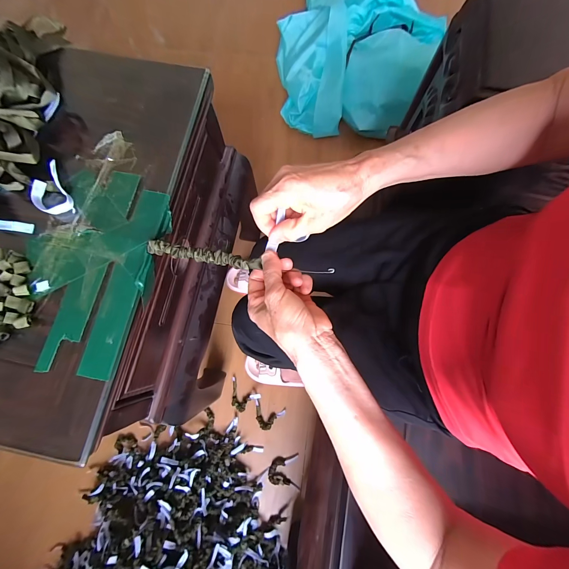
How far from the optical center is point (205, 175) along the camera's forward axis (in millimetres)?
487

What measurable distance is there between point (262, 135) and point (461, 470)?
122.4cm

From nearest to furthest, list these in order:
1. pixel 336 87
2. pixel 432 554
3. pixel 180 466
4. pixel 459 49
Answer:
pixel 432 554, pixel 459 49, pixel 180 466, pixel 336 87

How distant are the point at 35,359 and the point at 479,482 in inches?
25.94

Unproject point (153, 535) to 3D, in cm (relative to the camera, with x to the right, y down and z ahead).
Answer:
(-32.4, 62.1, 66.0)

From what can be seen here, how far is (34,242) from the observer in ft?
1.147

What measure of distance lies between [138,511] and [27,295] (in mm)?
700

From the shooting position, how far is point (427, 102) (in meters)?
0.445

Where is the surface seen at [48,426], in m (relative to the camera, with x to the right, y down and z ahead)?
(-0.268, 0.161, 0.303)

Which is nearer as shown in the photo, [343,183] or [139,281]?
[343,183]

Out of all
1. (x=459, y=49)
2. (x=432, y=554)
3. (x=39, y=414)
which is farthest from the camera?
(x=459, y=49)

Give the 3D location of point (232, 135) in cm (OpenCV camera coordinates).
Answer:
(-21.2, -61.6, 109.8)

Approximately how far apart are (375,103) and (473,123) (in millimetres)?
834

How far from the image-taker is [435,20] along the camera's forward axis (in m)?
0.919

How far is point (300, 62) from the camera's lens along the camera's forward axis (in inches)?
38.21

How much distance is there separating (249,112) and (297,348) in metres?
1.118

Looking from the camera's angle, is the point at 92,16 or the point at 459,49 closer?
the point at 459,49

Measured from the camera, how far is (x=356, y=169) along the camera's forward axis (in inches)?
10.00

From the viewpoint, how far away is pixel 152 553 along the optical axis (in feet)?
2.071

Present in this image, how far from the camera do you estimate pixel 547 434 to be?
0.173 m

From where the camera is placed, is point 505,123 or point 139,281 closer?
point 505,123

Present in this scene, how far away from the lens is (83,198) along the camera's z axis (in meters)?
0.362

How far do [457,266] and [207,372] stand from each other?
737 mm
